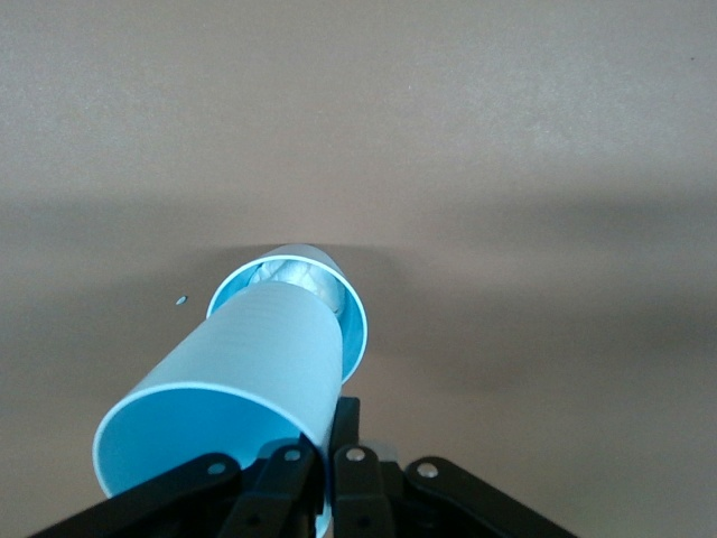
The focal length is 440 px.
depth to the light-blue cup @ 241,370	0.119 meters
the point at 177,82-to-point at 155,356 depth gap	0.043 meters
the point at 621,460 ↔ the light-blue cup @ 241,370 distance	0.343 meters
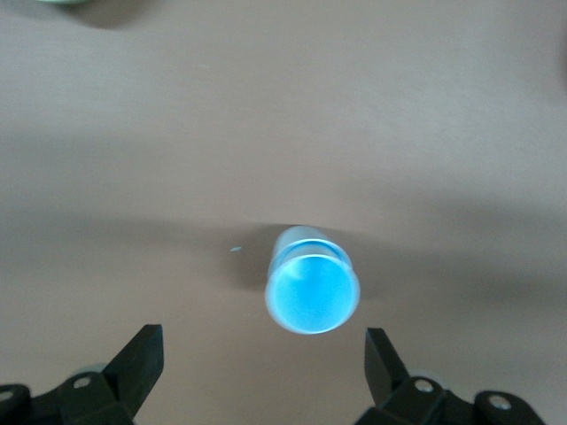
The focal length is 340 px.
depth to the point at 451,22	0.356 meters
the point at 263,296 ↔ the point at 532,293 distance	0.351 meters
